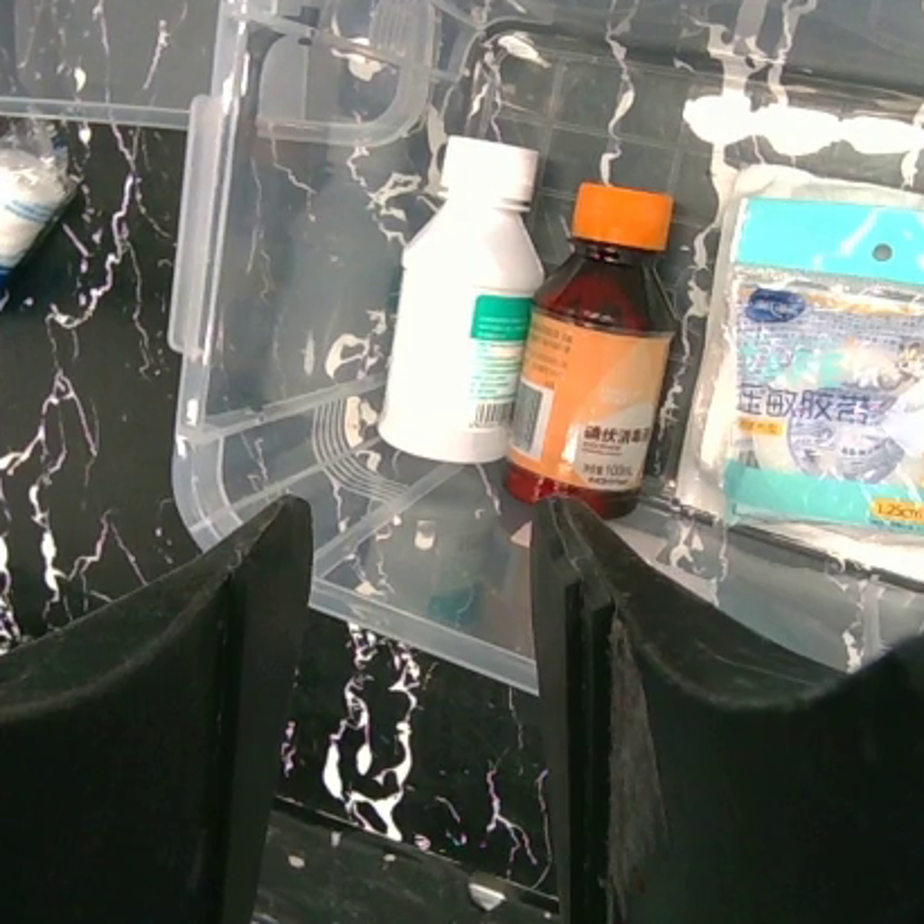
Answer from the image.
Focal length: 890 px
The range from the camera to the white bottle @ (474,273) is 26.8 cm.
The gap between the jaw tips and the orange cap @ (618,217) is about 13.8 cm.
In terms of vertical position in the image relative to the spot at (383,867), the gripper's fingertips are further up.
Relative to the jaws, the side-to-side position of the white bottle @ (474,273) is 1.2 cm to the right.
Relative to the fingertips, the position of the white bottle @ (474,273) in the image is higher.
